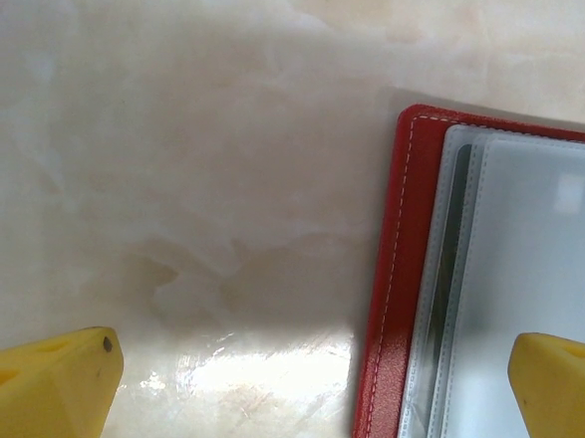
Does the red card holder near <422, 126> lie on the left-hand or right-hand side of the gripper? Right.
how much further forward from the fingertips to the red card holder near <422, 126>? 3.6 cm.
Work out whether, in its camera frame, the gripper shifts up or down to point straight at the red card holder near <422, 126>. Up.
